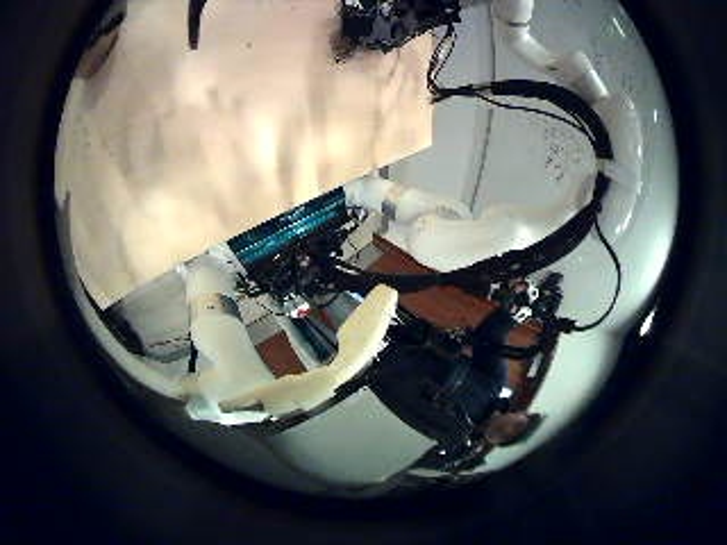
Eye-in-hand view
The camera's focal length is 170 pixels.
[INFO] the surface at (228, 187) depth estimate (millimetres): 235
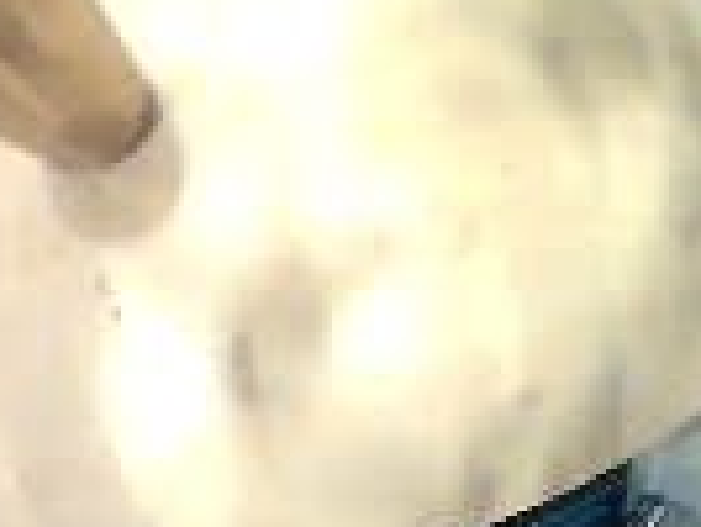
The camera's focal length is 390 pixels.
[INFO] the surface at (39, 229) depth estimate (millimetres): 236
